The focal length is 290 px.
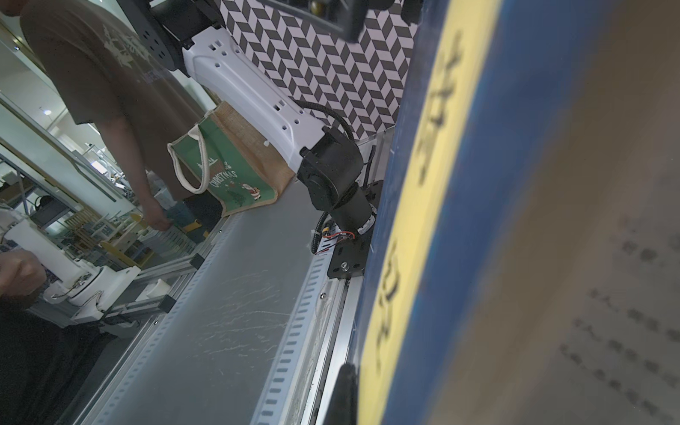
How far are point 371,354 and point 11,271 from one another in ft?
3.11

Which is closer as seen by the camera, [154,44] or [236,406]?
[154,44]

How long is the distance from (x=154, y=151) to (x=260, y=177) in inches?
17.81

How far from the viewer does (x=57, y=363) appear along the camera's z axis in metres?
0.68

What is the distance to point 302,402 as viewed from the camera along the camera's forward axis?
11.94 inches

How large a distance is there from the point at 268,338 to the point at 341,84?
47.7cm

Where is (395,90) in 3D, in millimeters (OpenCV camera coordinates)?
(114, -233, 586)

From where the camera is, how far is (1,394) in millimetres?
579

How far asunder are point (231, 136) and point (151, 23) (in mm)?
344

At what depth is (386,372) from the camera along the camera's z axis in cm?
6.0

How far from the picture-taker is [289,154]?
346 millimetres

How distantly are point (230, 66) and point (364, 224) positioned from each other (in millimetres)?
250

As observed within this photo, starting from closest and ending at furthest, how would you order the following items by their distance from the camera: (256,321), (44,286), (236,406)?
(236,406) → (256,321) → (44,286)

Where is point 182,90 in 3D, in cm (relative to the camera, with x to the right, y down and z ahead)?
(-50.3, -36.4, 90.7)

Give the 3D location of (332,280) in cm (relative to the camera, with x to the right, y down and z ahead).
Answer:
(-1.0, 8.9, 40.6)

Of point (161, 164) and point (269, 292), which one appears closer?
point (269, 292)

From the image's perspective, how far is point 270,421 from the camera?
1.014 feet

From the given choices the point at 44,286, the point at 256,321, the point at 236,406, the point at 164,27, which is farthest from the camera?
the point at 44,286

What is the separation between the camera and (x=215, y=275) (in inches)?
23.31

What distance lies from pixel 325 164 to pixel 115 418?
492mm

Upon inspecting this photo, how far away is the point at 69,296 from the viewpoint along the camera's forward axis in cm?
72.8

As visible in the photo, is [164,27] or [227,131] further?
[227,131]

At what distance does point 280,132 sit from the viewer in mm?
344
